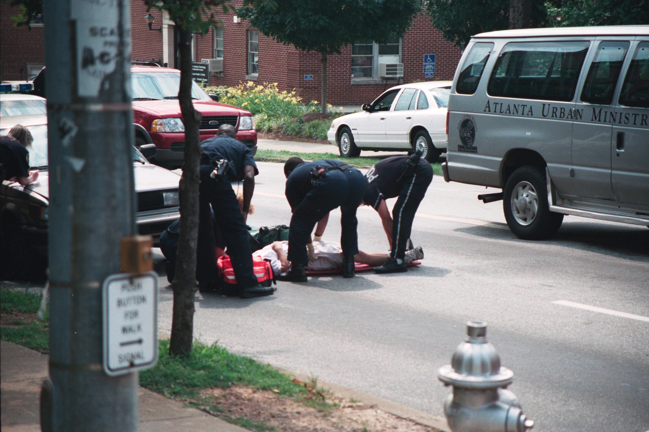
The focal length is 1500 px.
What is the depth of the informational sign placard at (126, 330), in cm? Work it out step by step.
Edges: (129, 273), (129, 372)
Actual size ≈ 30.5 cm
Size in the image = 372 − 273 = 99 px
Distance = focal length × actual size ÷ size in the image = 1500 × 30.5 ÷ 99 = 462.1 cm
